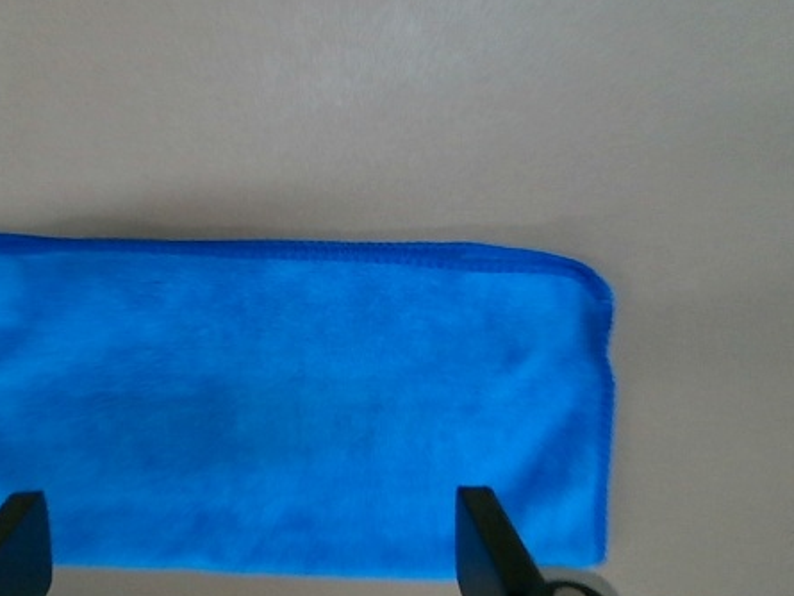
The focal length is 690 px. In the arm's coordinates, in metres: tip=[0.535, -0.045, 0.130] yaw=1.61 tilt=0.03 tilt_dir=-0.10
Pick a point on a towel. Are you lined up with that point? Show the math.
Towel: at (259, 402)
Going straight down, the gripper lands at: (271, 350)
Offset right in the image ≈ -0.005 m
Offset up in the image ≈ -0.023 m
Image right, in the arm's axes = (cos(yaw), sin(yaw)) = (cos(1.61), sin(1.61)) = (-0.039, 0.999)
Image up, in the arm's axes = (-sin(yaw), cos(yaw)) = (-0.999, -0.039)
Move = offset right * image right + offset up * image up = -0.005 * (-0.039, 0.999) + (-0.023) * (-0.999, -0.039) = (0.023, -0.004) m
Target = tip + move = (0.535, -0.045) + (0.023, -0.004) = (0.558, -0.049) m
Length of the move = sqrt(0.023^2 + (-0.004)^2) = 0.023 m
Lined up (within 0.02 m)? 0.023 >= 0.02, so no
